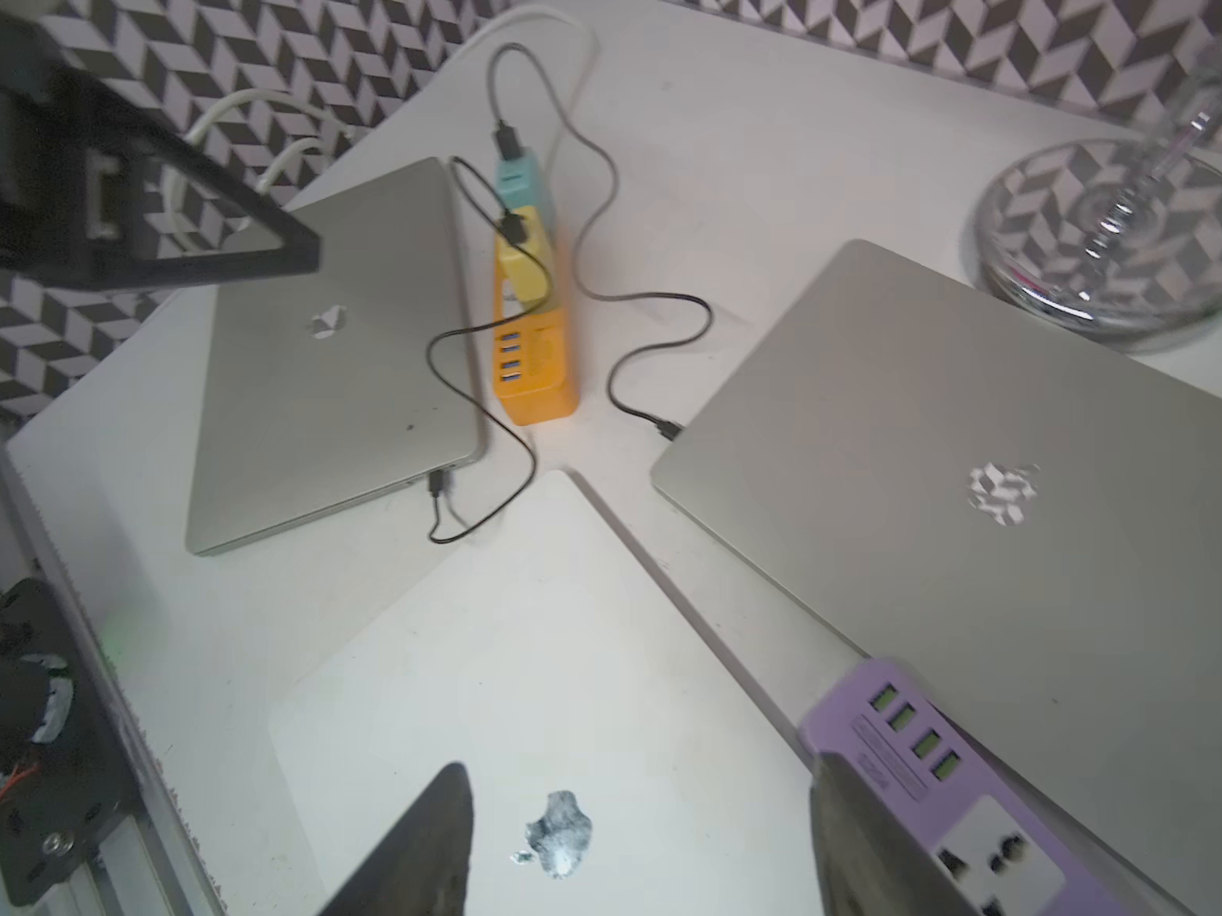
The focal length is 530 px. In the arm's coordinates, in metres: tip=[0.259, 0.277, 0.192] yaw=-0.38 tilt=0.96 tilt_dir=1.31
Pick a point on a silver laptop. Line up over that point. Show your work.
Silver laptop: pixel (1041, 523)
Going straight down, the gripper lands at: (648, 783)
Error right in the image ≈ 0.194 m
Error up in the image ≈ 0.105 m
Image right, in the arm's axes = (cos(yaw), sin(yaw)) = (cos(-0.38), sin(-0.38)) = (0.929, -0.371)
Image up, in the arm's axes = (-sin(yaw), cos(yaw)) = (0.371, 0.929)
Move = error right × image right + error up × image up = 0.194 × (0.929, -0.371) + 0.105 × (0.371, 0.929) = (0.219, 0.026) m
Goal = tip + move = (0.259, 0.277) + (0.219, 0.026) = (0.478, 0.303) m
Length of the move = √(0.219² + 0.026²) = 0.221 m
Already lined up (within 0.02 m)? 0.221 ≥ 0.02, so no
